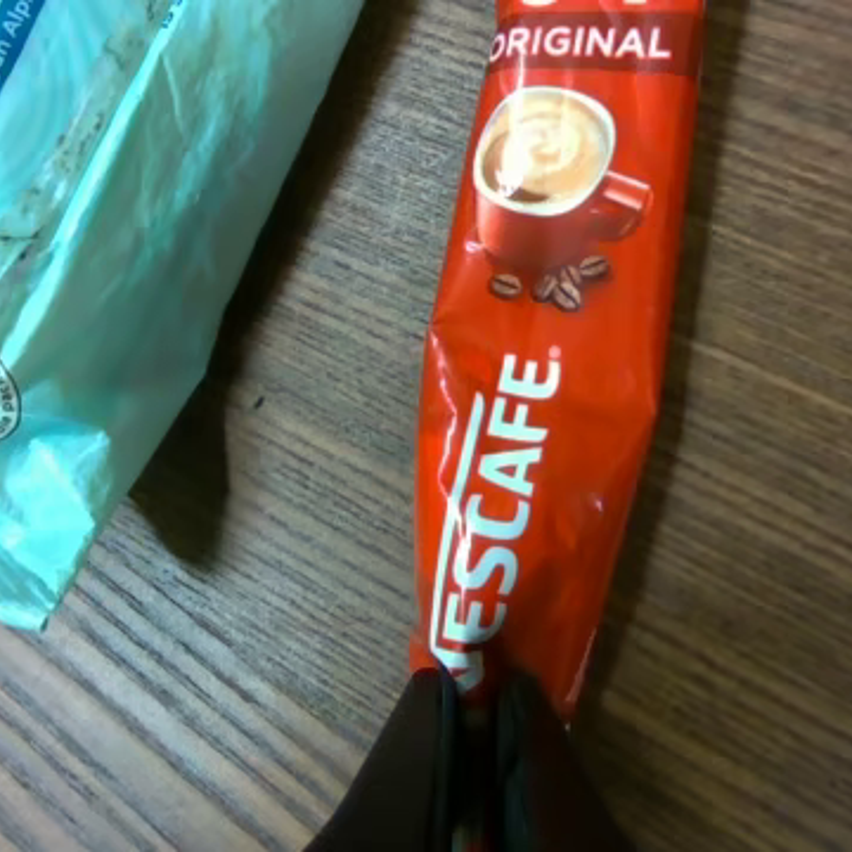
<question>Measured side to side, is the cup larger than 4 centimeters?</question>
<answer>No.</answer>
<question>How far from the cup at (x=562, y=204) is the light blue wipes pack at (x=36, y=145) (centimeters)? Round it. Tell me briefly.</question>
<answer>Roughly 7 centimeters.</answer>
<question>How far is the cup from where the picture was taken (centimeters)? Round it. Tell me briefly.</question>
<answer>About 9 centimeters from the camera.</answer>
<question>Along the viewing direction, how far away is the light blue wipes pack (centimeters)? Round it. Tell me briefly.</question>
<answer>10 centimeters from the camera.</answer>
